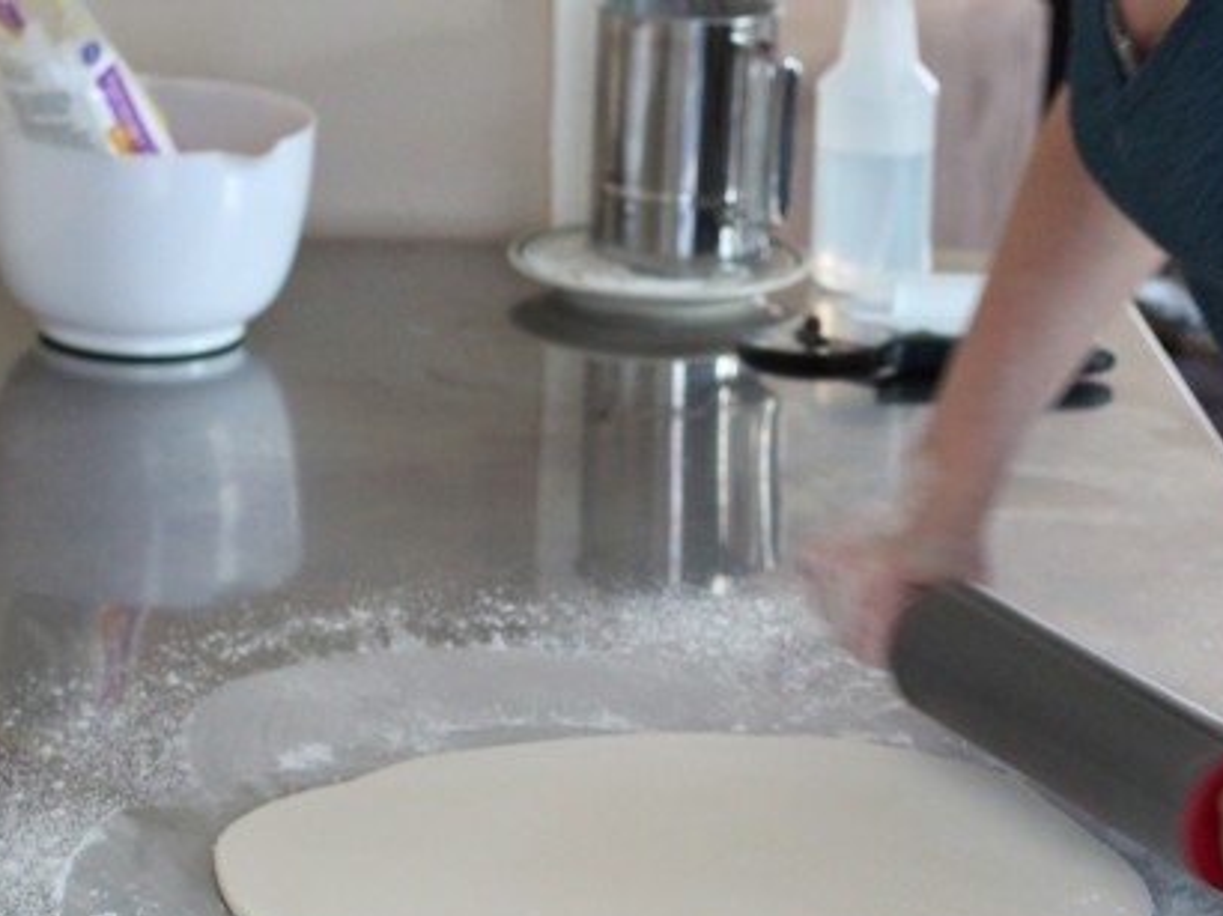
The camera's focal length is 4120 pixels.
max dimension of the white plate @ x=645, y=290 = 0.21 m
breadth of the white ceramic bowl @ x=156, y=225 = 0.22 m
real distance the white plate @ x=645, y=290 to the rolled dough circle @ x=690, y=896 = 0.97 m
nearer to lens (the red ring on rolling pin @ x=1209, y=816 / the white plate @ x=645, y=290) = the red ring on rolling pin
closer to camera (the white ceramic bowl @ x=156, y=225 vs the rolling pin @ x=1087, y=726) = the rolling pin
